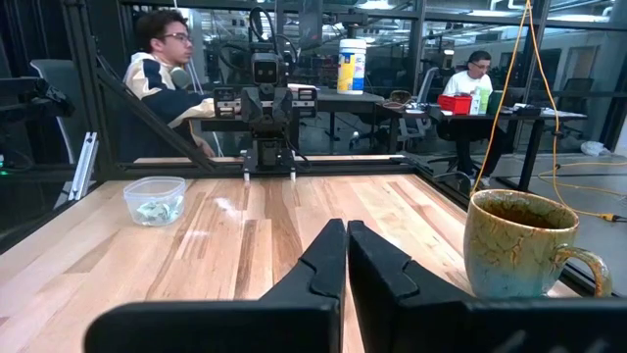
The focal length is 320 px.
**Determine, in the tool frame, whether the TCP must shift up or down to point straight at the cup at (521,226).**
It's down.

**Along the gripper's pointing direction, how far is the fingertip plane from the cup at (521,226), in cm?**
Something like 16.7 centimeters.

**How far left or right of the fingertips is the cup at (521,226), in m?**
About 0.180 meters right.

